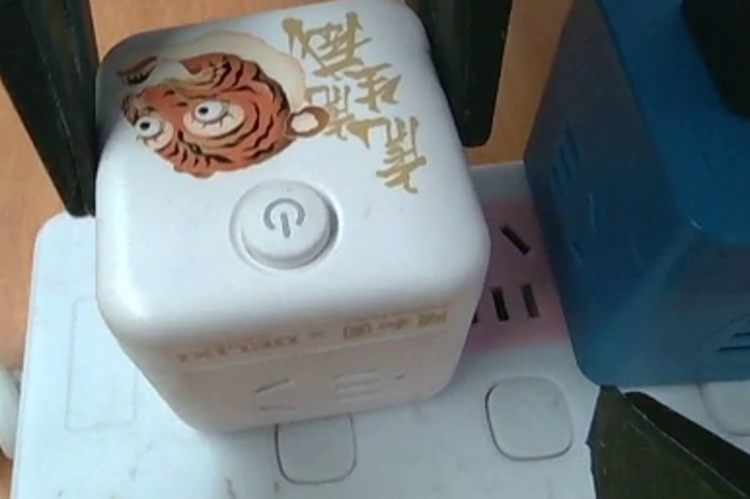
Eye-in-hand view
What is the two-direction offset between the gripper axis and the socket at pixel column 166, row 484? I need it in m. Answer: The sideways and vertical offset from the gripper's axis to the socket at pixel column 166, row 484 is 0.022 m to the left and 0.047 m down.
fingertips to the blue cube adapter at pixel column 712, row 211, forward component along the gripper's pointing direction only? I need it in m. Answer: Close to 0.021 m.
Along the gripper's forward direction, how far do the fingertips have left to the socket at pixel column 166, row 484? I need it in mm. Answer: Approximately 34 mm.
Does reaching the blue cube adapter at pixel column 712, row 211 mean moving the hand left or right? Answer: Confirmed: right.
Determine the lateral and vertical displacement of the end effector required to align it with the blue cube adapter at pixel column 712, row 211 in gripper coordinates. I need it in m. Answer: You'd move 0.059 m to the right and 0.020 m up.
